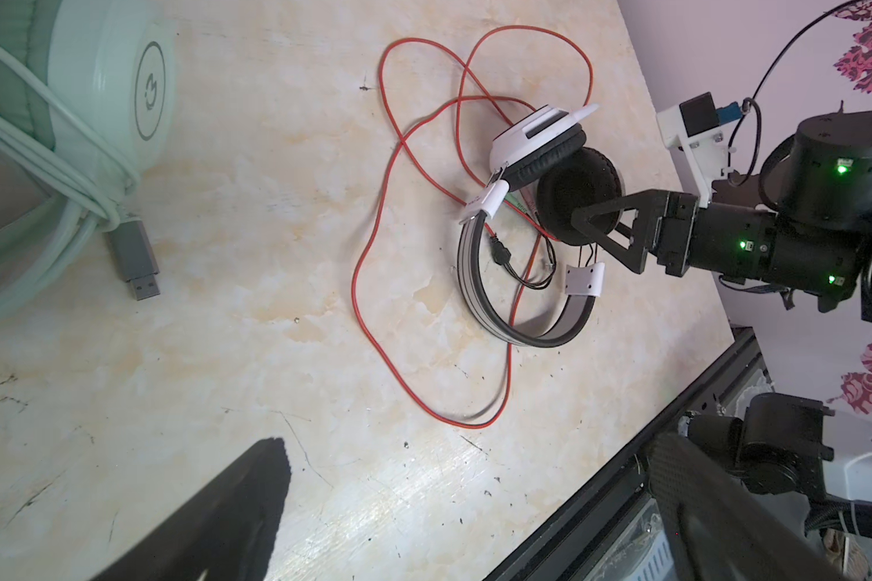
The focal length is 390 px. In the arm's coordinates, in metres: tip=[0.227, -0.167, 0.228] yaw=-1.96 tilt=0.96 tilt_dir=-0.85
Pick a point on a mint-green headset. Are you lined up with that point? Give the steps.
Mint-green headset: at (72, 35)
Going straight down, the gripper lands at: (289, 421)
Offset right in the image ≈ -0.130 m
Offset up in the image ≈ 0.154 m
Image right, in the arm's axes = (cos(yaw), sin(yaw)) = (cos(-1.96), sin(-1.96)) = (-0.379, -0.925)
Image up, in the arm's axes = (-sin(yaw), cos(yaw)) = (0.925, -0.379)
Move = offset right · image right + offset up · image up = -0.130 · (-0.379, -0.925) + 0.154 · (0.925, -0.379) = (0.192, 0.062) m
Goal = tip + move = (0.227, -0.167) + (0.192, 0.062) = (0.419, -0.105) m
Distance to move = √(0.192² + 0.062²) = 0.202 m
Lined up (within 0.02 m)? 0.202 ≥ 0.02, so no
